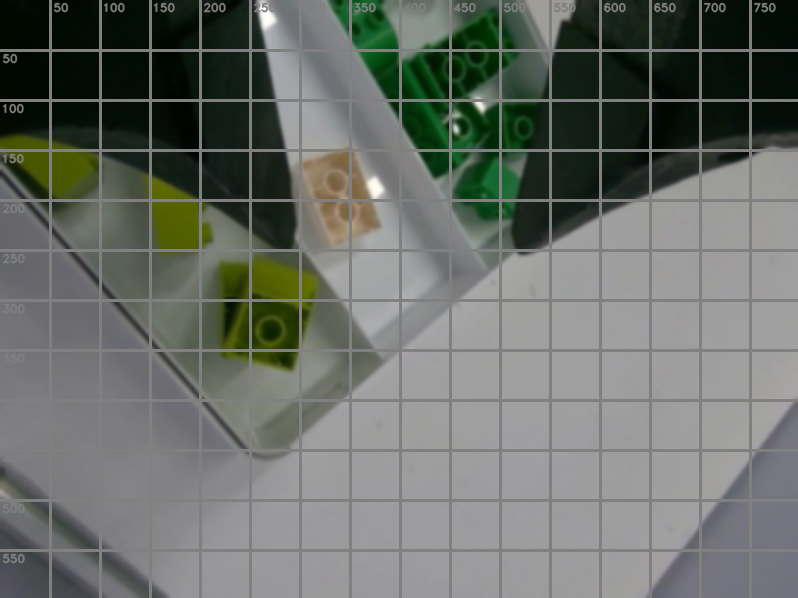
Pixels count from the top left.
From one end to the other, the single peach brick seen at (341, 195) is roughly 4.5 cm.
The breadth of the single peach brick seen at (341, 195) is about 2.9 cm.
